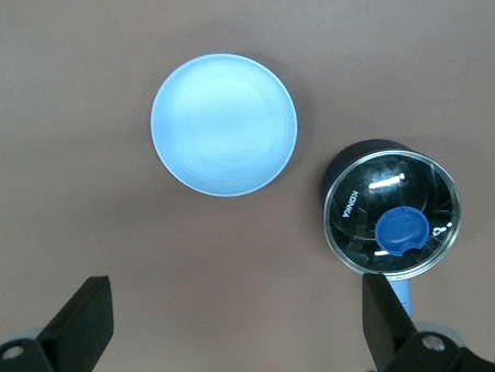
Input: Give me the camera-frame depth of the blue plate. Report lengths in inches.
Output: 23
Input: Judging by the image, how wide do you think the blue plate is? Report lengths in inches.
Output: 8
